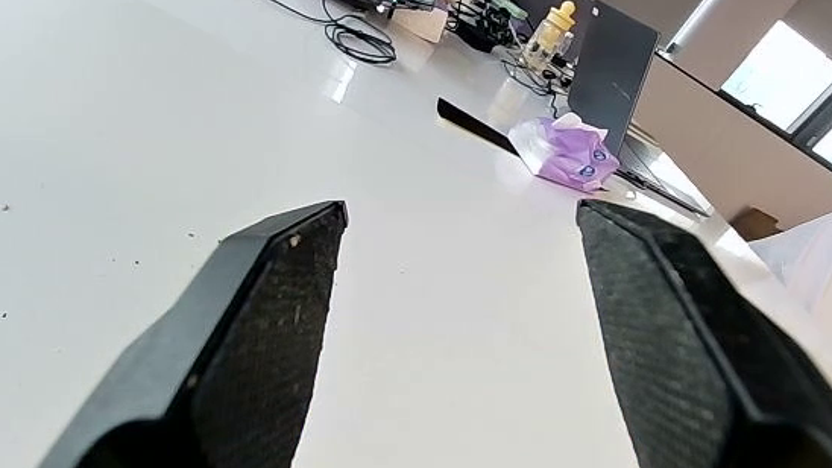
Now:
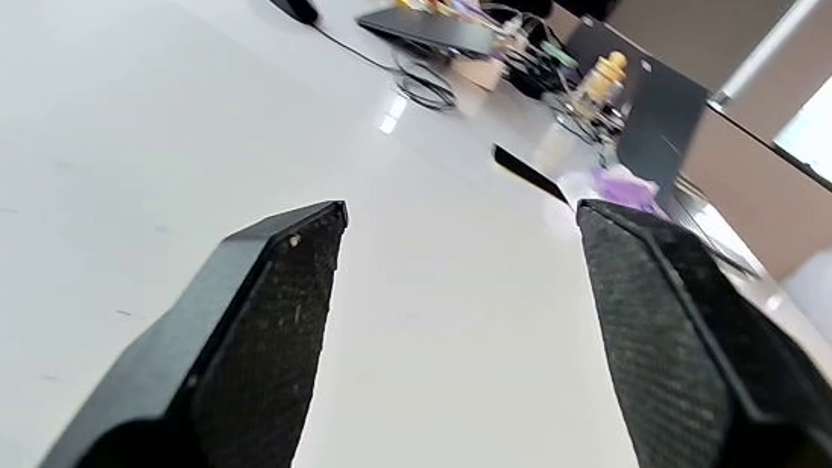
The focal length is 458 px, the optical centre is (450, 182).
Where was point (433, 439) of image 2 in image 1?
[364, 420]
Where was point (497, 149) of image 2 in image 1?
[440, 102]
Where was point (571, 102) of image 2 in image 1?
[523, 55]
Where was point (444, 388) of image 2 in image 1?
[378, 361]
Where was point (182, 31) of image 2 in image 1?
out of view
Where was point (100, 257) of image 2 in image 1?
out of view
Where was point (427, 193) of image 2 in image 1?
[362, 152]
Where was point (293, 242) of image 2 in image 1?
on the gripper
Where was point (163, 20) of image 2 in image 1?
out of view
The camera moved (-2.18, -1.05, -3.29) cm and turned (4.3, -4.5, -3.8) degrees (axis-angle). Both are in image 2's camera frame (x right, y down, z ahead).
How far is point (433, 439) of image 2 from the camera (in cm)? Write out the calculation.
In image 1: (364, 420)
Lens distortion: small
With the camera's turn undone = (364, 420) rotated by (-4.3, 4.5, 3.8) degrees = (381, 457)
Shift in x = 381 − 433 = -52 px
Pixels from centre = 381 − 450 = -69 px
Depth = (focal length × move right − pixels from centre × move ahead) ÷ shift = (458 × (-2.18) − (-69) × (-3.29)) ÷ (-52) = (-998.44 − 227.01) ÷ (-52) = -1225.45 ÷ (-52) = 23.6 cm
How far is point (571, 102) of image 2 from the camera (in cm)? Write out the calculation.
In image 1: (523, 55)
Lens distortion: small
With the camera's turn undone = (523, 55) rotated by (-4.3, 4.5, 3.8) degrees = (566, 96)
Shift in y = 96 − 102 = -6 px, too small to triangulate
Depth ≈ 124.8 cm
